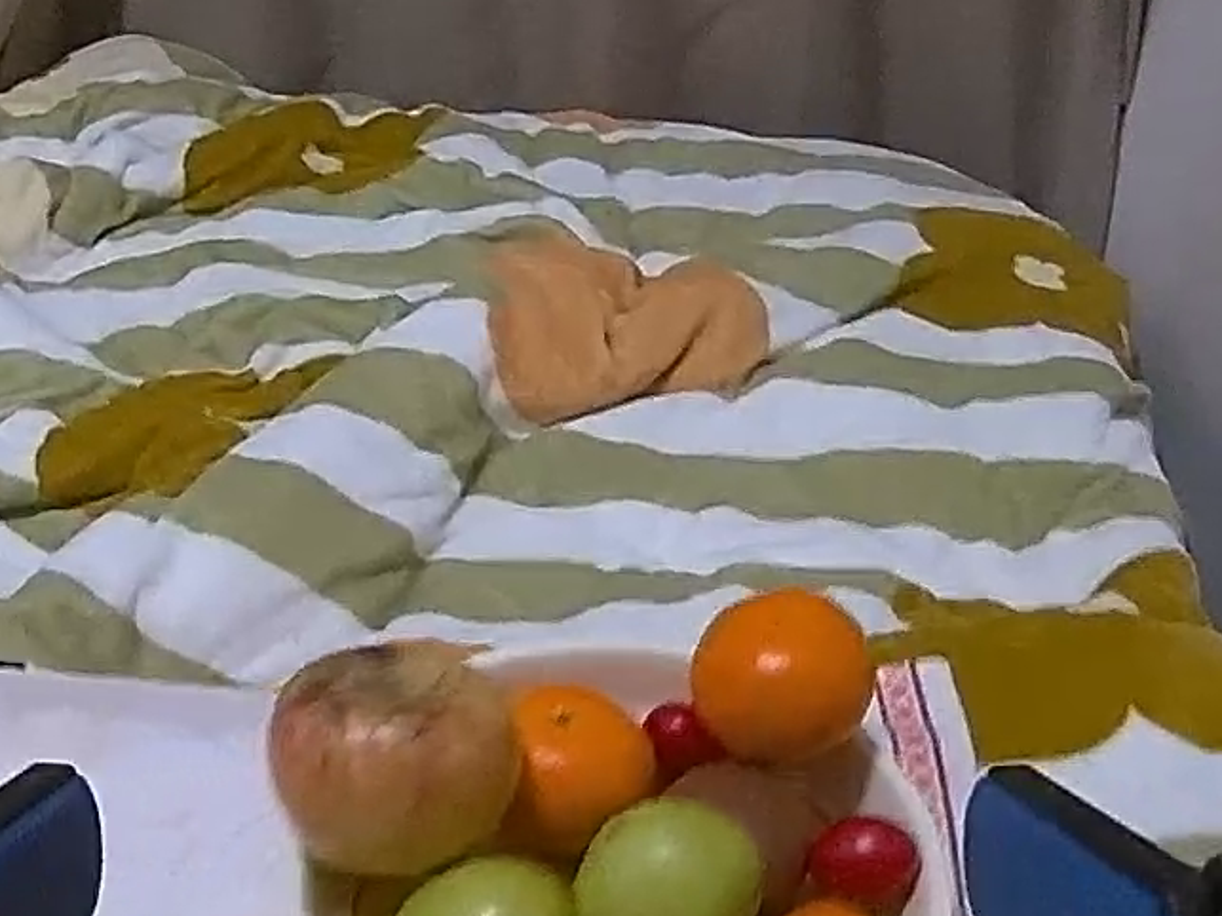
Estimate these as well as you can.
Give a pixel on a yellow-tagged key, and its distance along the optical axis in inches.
I don't see the yellow-tagged key anywhere in the frame.
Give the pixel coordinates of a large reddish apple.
(394,755)
